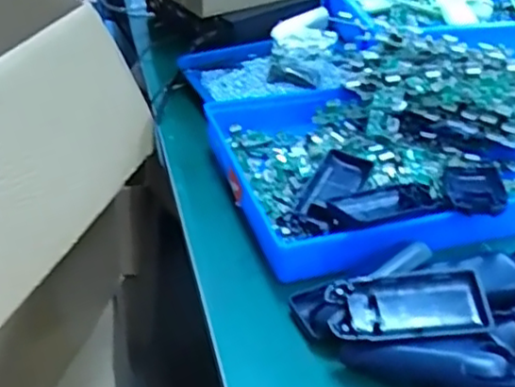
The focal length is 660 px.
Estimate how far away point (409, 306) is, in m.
0.435
